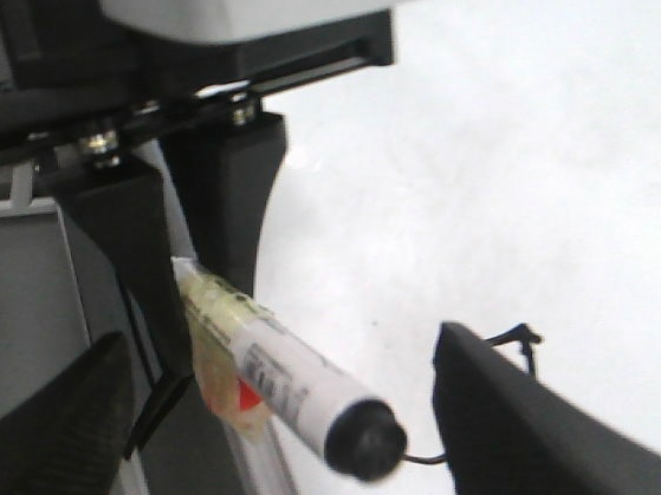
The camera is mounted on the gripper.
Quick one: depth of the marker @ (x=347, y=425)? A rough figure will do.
10 cm
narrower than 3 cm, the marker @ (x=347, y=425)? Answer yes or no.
Yes
